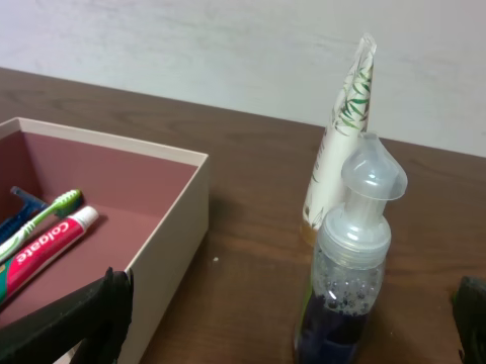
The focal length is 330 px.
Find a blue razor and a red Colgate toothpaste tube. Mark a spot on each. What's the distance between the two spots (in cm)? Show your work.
Blue razor: at (5, 231), depth ≈ 29.4 cm
Red Colgate toothpaste tube: at (12, 274), depth ≈ 25.0 cm
Difference across the image ≈ 5.2 cm
Depth difference = 29.4 - 25.0 = 4.4 cm
Distance = √(difference across the image² + depth difference²) = √(5.2² + 4.4²) = 6.8 cm
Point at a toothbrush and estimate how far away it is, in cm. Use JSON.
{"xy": [66, 202], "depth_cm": 32.4}
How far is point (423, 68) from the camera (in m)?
0.49
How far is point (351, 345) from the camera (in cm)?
20.3
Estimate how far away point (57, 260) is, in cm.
28.4
